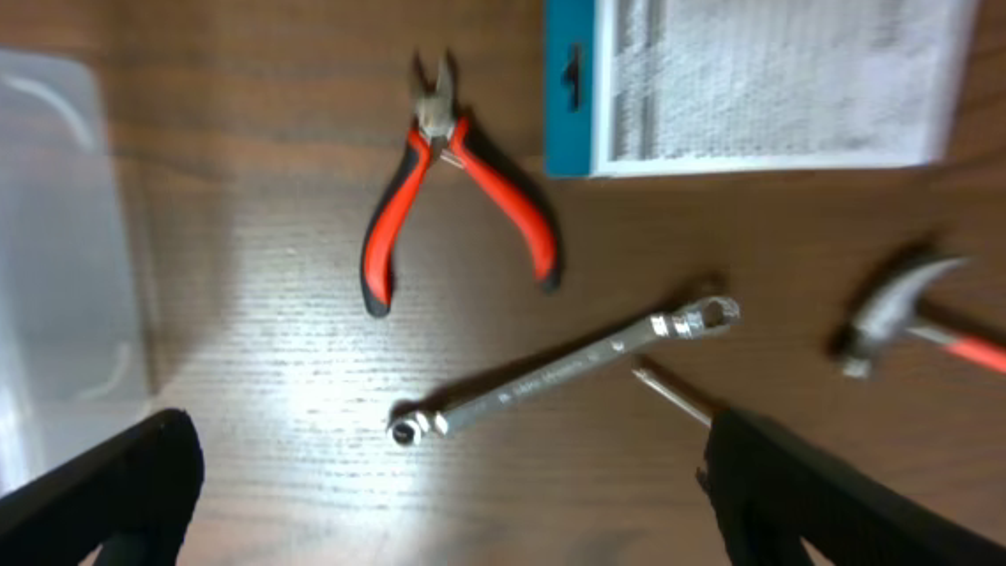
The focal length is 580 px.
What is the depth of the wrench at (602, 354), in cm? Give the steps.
Actual size ≈ 16.9 cm
Edge pixels: (390, 435), (737, 304)
Size in pixels = √((737 − 390)² + (435 − 304)²) = 371 px
Depth = focal length × actual size / size in pixels = 580 × 16.9 / 371 = 26.4 cm
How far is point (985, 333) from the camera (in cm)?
25.7
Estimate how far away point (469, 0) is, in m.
0.215
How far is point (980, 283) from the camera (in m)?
0.250
